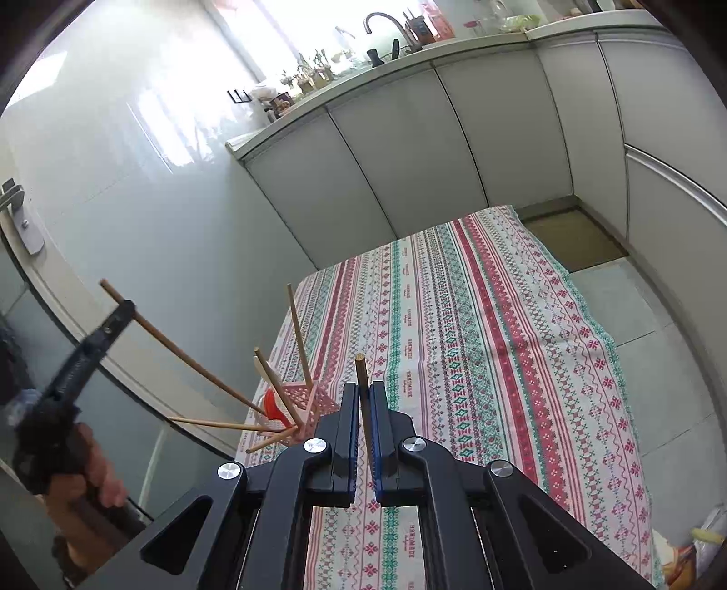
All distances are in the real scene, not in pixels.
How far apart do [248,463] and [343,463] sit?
437mm

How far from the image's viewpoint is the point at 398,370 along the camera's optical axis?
1.347 feet

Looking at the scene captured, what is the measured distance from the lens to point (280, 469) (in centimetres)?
6.9

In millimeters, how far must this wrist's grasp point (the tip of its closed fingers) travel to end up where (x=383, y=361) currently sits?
319

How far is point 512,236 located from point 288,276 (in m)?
0.83

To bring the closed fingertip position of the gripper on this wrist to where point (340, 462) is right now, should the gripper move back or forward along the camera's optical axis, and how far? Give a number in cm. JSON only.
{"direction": "back", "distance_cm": 5.2}

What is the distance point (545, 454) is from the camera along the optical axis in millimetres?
232

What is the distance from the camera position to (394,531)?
0.822 feet

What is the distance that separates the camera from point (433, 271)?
1.781 feet

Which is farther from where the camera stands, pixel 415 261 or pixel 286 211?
pixel 286 211

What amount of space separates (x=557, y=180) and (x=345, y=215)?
0.90 m

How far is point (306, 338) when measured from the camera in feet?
1.93

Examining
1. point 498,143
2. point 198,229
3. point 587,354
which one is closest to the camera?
point 587,354

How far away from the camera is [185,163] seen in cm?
66.0

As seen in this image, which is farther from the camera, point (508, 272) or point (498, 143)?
point (498, 143)

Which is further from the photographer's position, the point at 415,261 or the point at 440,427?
the point at 415,261

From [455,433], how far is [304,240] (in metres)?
1.07

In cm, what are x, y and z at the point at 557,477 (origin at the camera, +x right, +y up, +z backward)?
(20.2, -16.7, -20.7)

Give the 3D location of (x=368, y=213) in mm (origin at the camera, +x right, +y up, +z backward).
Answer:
(13, 421, -1062)

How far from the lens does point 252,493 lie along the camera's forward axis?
0.06m

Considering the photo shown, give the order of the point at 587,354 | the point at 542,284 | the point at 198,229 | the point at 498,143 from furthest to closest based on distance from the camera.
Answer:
the point at 498,143 → the point at 198,229 → the point at 542,284 → the point at 587,354

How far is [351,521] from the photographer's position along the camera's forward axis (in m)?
0.28

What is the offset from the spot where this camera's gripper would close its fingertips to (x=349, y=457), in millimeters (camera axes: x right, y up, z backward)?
(-6, -6, 50)

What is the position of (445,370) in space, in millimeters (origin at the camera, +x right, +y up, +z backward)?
(111, -71, -374)

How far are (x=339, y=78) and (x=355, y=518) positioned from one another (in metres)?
1.73

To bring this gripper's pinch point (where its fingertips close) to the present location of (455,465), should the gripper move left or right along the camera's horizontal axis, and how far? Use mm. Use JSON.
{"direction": "right", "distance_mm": 24}

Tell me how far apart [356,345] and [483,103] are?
918 millimetres
